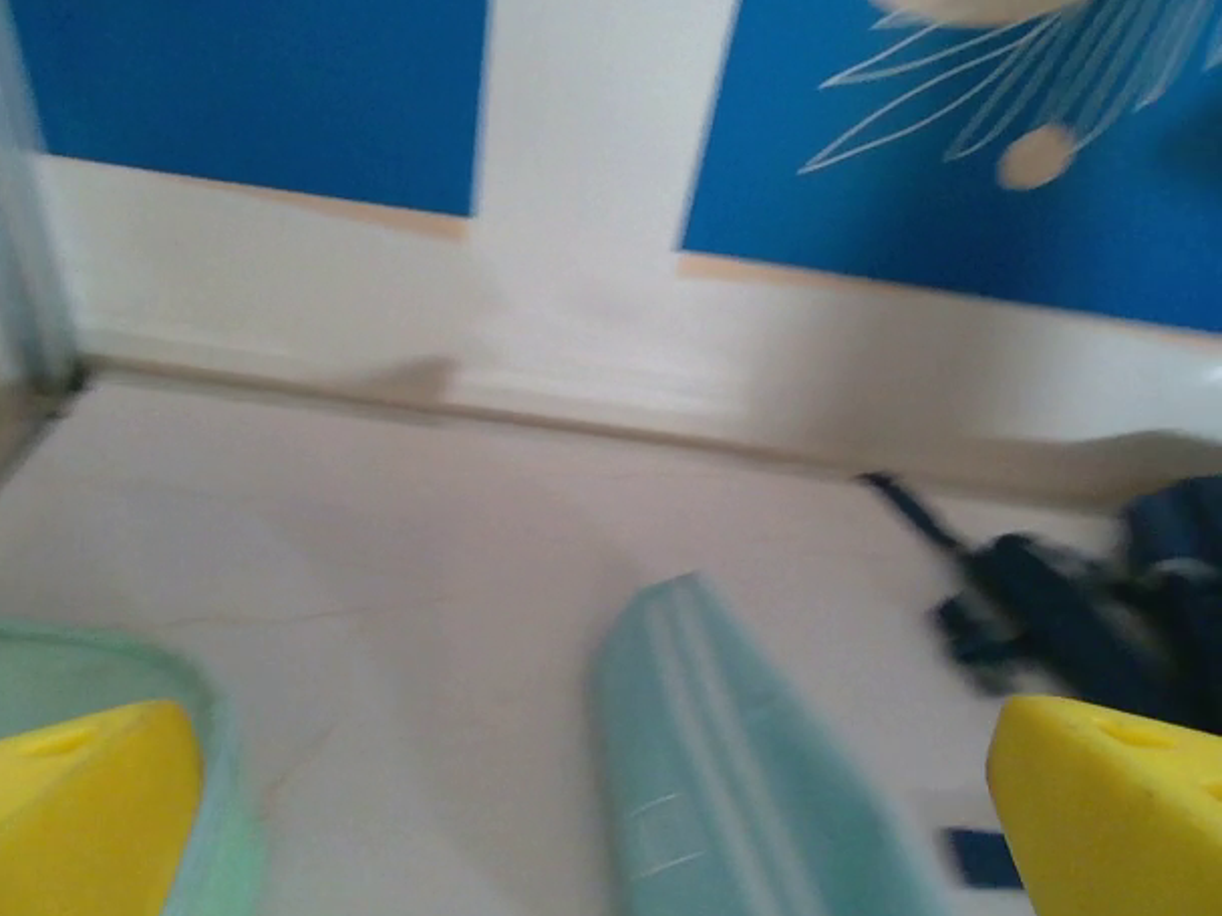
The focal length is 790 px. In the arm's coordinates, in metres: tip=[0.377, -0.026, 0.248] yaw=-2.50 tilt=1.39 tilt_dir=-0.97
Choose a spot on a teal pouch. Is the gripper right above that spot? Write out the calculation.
Teal pouch: at (739, 772)
Going straight down, the gripper lands: below the picture
Error right in the picture: about 0.089 m
Error up in the picture: about 0.114 m
Picture right, in the arm's axes = (cos(yaw), sin(yaw)) = (cos(-2.50), sin(-2.50)) = (-0.801, -0.598)
Picture up, in the arm's axes = (-sin(yaw), cos(yaw)) = (0.598, -0.801)
Move = error right * picture right + error up * picture up = 0.089 * (-0.801, -0.598) + 0.114 * (0.598, -0.801) = (-0.003, -0.145) m
Goal = tip + move = (0.377, -0.026) + (-0.003, -0.145) = (0.374, -0.171) m
Distance to move = sqrt((-0.003)^2 + (-0.145)^2) = 0.145 m
Lined up (within 0.02 m)? 0.145 >= 0.02, so no
